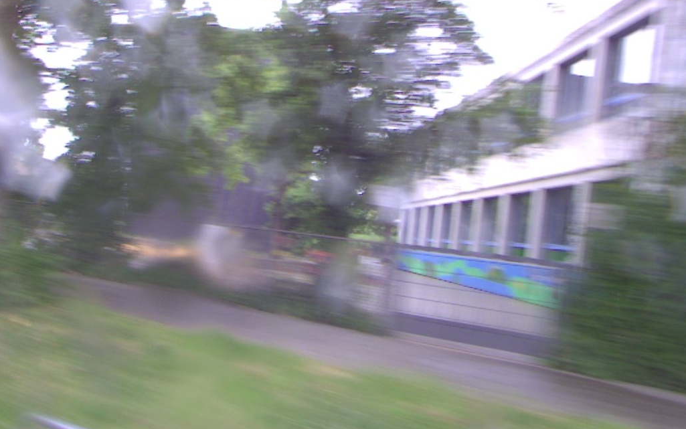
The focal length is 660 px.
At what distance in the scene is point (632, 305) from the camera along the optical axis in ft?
26.4

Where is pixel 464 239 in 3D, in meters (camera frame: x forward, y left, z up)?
(29.03, -5.24, -1.05)

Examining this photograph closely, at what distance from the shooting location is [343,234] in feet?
35.9

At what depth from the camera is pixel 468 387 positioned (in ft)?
21.3

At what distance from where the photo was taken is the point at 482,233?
26250 millimetres

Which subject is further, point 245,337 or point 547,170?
point 547,170

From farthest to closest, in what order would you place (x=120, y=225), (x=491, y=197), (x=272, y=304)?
1. (x=491, y=197)
2. (x=120, y=225)
3. (x=272, y=304)

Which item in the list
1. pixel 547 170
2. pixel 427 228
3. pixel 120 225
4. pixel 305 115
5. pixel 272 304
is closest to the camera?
pixel 272 304

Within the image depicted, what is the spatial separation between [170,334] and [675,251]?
5.83 metres

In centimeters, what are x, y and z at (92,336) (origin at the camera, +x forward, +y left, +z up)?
(722, 282, -133)

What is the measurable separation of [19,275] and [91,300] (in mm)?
1164

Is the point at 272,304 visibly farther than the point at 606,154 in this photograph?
No

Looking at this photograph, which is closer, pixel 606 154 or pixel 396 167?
pixel 396 167

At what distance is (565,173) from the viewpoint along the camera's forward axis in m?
19.1

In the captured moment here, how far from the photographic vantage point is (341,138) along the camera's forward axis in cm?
993

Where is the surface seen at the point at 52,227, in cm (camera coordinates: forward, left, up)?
(1301, 588, -25)

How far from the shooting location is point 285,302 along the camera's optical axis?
33.7ft

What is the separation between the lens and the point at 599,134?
691 inches

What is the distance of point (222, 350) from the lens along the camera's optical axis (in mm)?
6895

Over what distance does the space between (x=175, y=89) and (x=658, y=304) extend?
9.32 metres

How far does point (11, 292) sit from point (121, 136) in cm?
465

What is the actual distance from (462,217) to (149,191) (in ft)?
63.7

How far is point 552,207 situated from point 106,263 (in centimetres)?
1381
